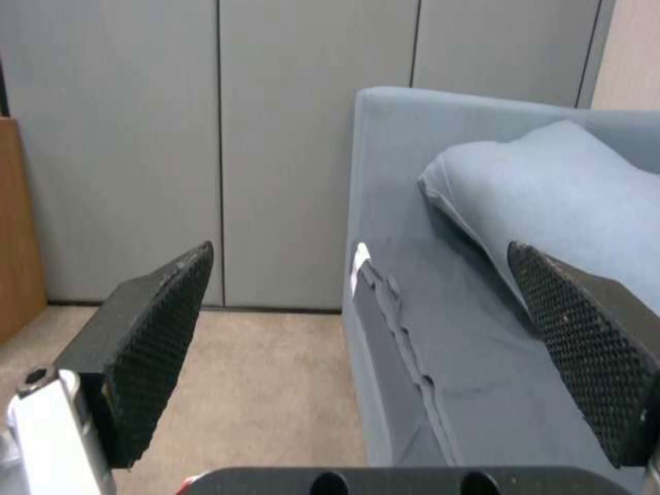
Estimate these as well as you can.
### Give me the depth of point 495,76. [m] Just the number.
1.097

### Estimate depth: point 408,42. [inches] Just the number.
41.1

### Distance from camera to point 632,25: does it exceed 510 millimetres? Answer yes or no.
Yes

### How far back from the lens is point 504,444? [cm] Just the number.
33.8

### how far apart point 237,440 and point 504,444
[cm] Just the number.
61.3

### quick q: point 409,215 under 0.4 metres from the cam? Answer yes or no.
No

